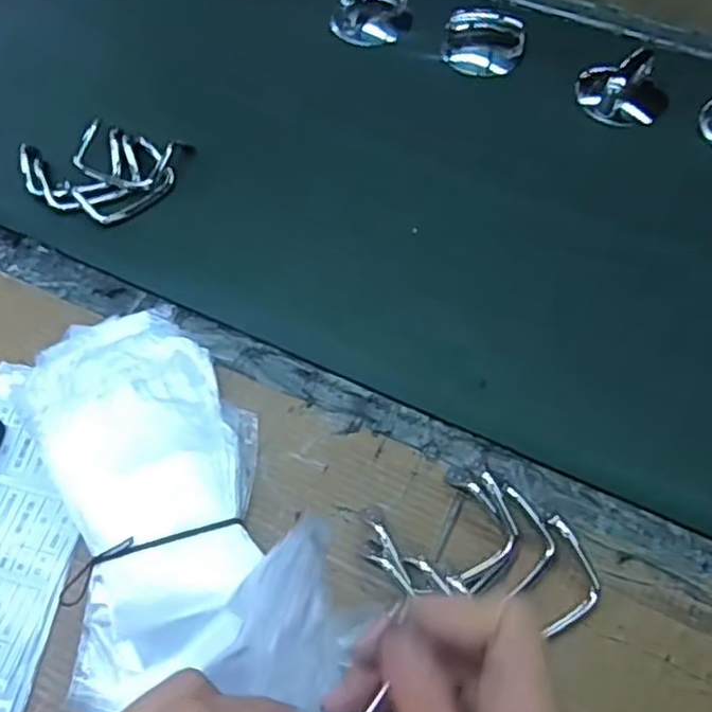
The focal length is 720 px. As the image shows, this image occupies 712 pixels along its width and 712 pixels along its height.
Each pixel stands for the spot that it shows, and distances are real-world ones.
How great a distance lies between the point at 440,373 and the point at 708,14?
0.494 m

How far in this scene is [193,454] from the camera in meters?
0.494

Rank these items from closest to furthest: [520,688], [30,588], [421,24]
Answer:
[520,688]
[30,588]
[421,24]

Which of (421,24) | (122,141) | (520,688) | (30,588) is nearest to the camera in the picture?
(520,688)

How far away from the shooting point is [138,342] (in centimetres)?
55.3

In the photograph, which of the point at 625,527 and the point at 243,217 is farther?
the point at 243,217

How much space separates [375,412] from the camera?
547 mm

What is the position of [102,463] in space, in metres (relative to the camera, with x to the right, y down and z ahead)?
(-0.172, 0.073, 0.483)

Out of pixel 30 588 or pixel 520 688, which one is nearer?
pixel 520 688

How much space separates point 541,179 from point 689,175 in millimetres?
132

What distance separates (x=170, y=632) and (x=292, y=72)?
1.836 feet

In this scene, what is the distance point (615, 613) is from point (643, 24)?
61.9 cm

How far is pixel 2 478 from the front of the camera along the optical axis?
0.516 m

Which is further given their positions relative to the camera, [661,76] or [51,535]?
[661,76]

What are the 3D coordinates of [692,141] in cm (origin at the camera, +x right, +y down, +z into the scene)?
(31.6, -20.1, 68.5)

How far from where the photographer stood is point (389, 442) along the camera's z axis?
0.534 meters

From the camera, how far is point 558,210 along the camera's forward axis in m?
0.707

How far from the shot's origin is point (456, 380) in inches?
28.25

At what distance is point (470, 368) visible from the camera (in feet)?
2.348

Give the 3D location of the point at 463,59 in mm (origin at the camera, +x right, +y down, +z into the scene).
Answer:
(114, -313, 770)

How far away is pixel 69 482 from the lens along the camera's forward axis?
0.478 metres

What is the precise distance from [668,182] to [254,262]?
39.8 cm

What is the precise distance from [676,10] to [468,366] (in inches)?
18.11
